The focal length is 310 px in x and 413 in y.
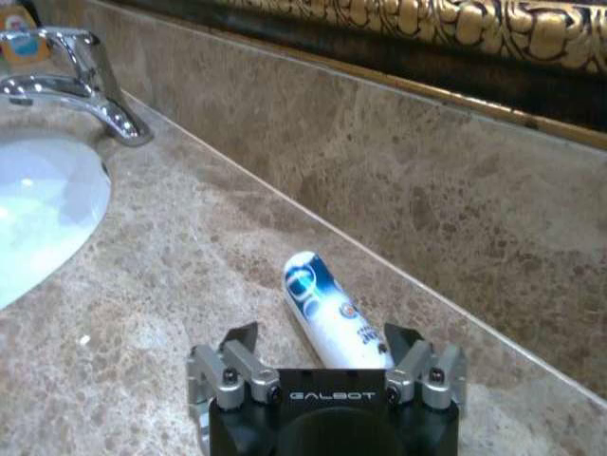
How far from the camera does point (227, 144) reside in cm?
43.5

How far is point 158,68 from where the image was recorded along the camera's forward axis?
0.500 metres

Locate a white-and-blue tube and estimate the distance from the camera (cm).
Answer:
(333, 312), 22.0 cm

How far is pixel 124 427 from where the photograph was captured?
210mm

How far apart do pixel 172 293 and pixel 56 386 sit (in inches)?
3.75

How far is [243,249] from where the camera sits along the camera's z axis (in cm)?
32.2

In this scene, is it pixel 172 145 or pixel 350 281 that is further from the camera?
pixel 172 145

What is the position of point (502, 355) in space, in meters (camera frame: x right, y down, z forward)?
(0.151, 0.069, 0.235)

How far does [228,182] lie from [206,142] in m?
0.102

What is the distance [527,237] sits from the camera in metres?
0.209

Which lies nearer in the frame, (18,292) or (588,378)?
(588,378)

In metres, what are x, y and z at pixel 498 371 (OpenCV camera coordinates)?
(0.143, 0.076, 0.228)

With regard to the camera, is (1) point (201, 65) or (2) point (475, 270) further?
(1) point (201, 65)

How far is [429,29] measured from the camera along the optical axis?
0.644 feet

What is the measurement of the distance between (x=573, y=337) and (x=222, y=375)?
23.3 centimetres

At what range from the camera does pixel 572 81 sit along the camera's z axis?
0.545 feet

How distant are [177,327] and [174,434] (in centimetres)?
7.3

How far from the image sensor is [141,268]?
0.307m
